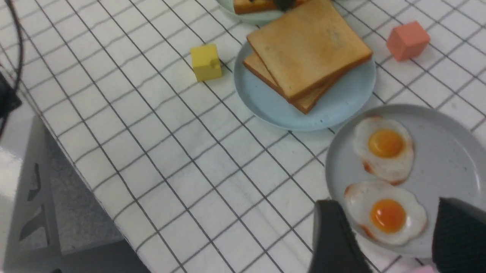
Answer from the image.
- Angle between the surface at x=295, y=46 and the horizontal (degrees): 10°
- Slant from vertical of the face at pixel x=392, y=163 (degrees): 86°
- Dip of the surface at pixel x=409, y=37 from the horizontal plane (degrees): 1°
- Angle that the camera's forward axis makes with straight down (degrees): 27°
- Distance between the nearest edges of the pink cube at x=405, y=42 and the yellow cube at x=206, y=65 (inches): 9.1 in
